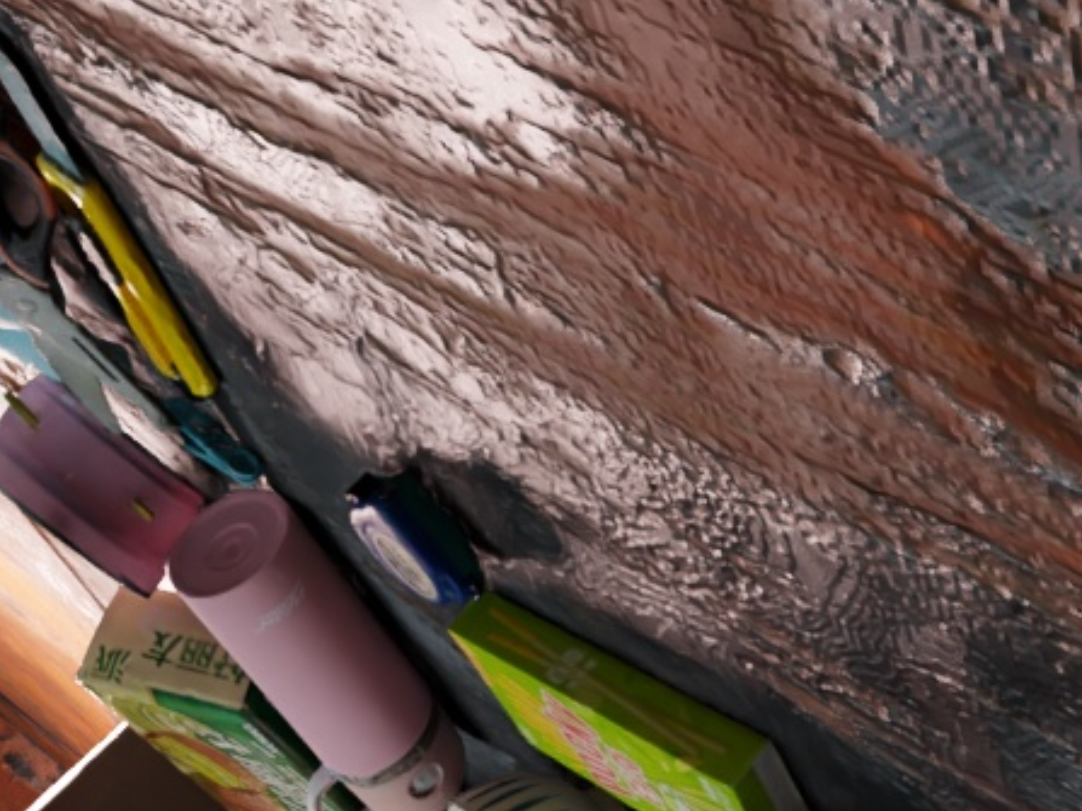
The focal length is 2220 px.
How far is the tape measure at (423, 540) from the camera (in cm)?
84.7
